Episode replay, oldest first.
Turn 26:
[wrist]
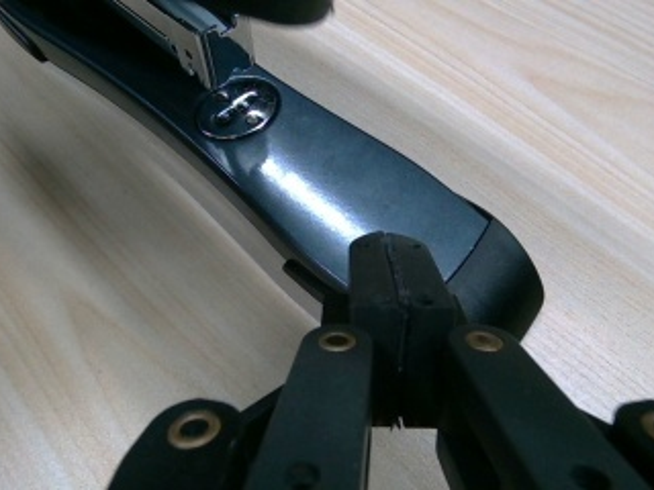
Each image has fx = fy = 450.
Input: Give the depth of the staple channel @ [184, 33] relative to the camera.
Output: ~116 millimeters
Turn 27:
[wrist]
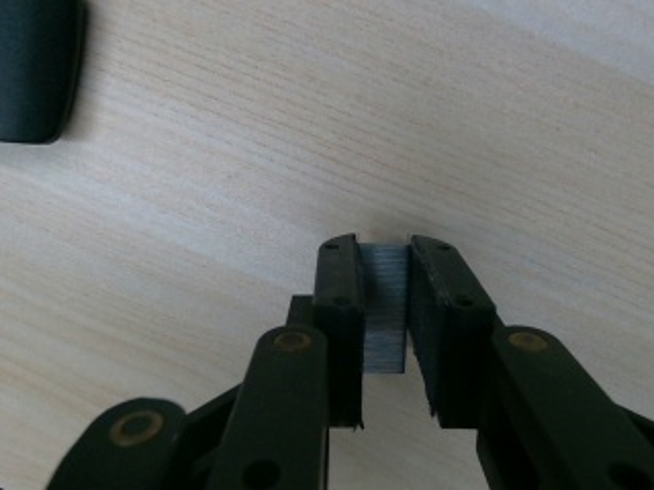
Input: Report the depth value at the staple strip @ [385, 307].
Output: ~95 millimeters
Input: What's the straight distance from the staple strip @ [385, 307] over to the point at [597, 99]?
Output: ~69 millimeters
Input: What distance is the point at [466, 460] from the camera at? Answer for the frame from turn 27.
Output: ~129 millimeters
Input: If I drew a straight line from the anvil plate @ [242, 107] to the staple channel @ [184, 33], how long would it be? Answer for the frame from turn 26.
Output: ~28 millimeters
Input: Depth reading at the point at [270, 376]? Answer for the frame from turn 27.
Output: ~62 millimeters
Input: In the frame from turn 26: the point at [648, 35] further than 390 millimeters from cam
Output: no
